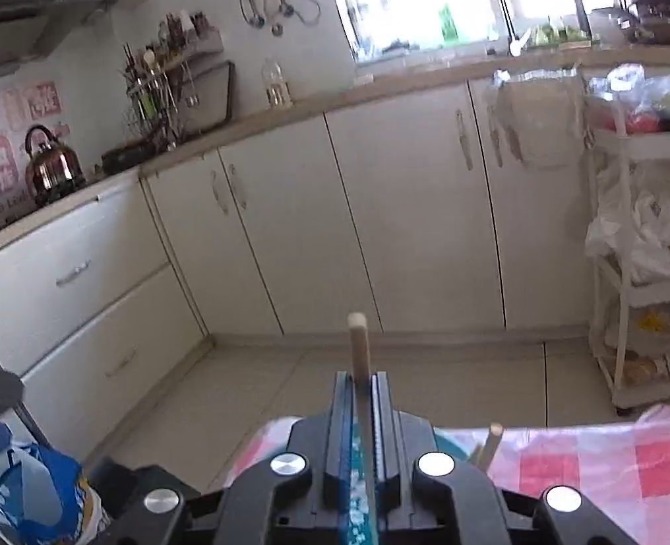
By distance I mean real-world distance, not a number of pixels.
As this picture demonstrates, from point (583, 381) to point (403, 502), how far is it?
3.452 ft

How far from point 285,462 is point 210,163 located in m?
1.243

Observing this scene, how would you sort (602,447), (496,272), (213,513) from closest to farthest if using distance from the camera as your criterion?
(213,513) → (602,447) → (496,272)

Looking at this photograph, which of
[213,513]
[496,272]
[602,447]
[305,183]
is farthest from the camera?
[305,183]

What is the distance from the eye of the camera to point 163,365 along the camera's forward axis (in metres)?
1.372

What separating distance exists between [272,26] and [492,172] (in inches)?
45.05

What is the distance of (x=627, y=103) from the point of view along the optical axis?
50.6 cm

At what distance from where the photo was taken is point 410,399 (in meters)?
1.047

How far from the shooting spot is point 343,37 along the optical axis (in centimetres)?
137.4

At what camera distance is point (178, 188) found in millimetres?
1294

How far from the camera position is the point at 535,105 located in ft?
2.185

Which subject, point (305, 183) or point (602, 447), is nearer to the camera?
point (602, 447)

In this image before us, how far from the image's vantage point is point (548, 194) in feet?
2.801

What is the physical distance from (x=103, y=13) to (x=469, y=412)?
83.92 inches

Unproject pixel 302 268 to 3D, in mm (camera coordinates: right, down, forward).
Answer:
(-101, -11, 1250)

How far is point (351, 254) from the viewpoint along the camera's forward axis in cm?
115.8

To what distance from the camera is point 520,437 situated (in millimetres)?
336

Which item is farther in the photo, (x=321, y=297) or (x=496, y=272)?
(x=321, y=297)

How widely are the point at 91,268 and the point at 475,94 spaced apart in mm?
1205

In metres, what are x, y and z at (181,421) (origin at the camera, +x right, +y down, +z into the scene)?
(-0.520, 0.489, 1.222)

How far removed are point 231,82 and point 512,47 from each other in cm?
113.7

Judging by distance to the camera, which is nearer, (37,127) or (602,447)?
(602,447)

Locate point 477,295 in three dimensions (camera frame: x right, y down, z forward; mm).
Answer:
(387, 61, 1059)
